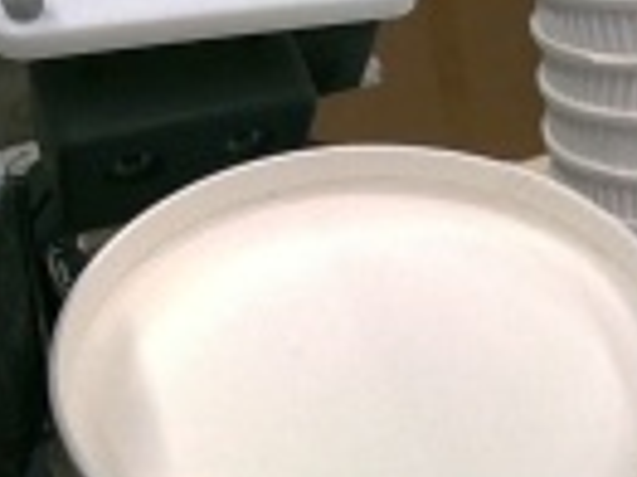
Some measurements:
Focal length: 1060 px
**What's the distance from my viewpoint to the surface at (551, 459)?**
8.4cm

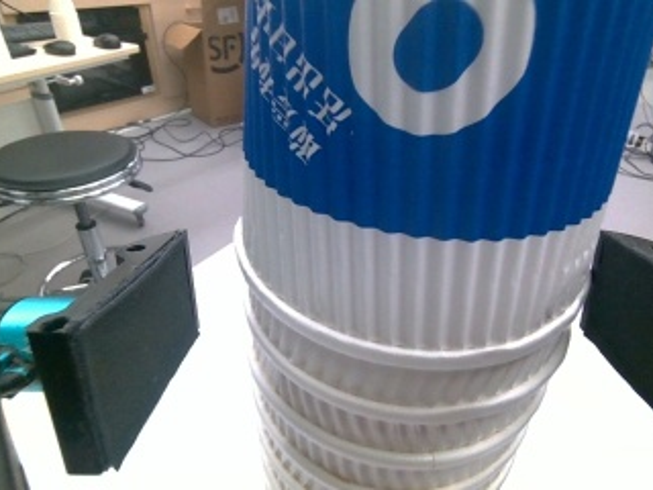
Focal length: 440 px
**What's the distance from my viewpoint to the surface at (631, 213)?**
183.9cm

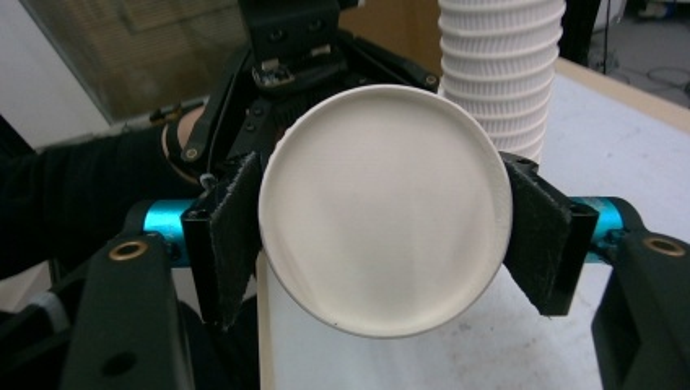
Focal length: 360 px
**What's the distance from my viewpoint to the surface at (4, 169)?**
32.1cm

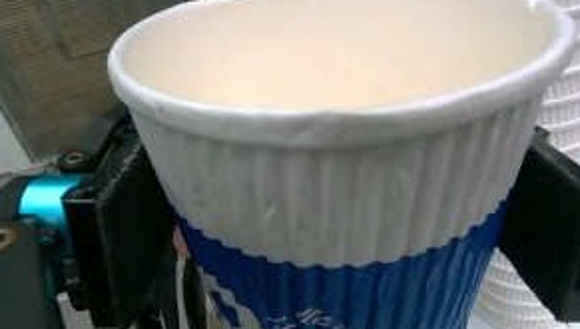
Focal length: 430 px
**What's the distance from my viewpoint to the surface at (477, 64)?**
8.5cm

